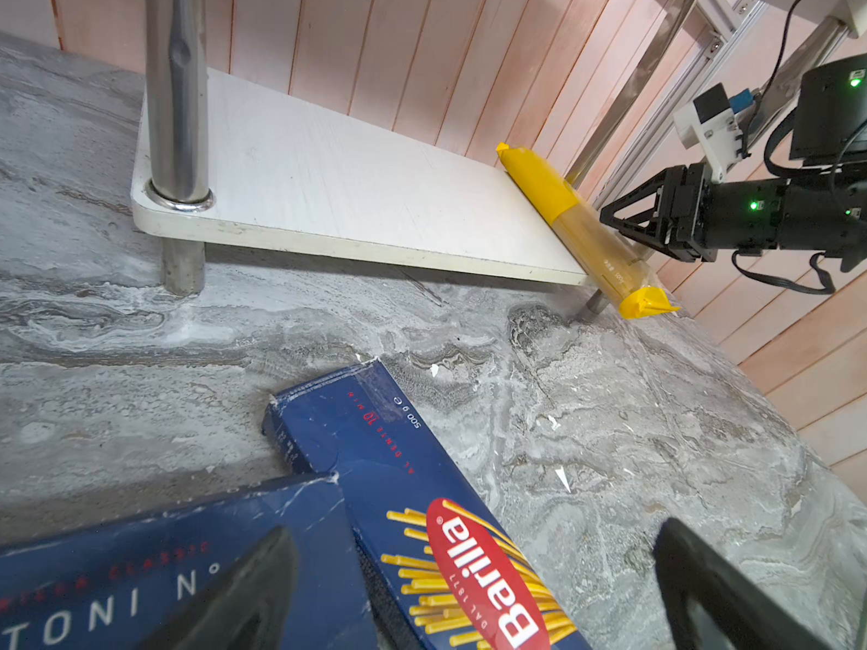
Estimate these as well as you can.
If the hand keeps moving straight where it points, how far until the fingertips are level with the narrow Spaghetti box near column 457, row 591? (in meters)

0.041 meters.

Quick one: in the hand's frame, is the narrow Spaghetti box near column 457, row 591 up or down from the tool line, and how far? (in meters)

0.089 meters down.

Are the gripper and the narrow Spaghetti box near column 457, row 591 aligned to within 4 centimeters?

No.

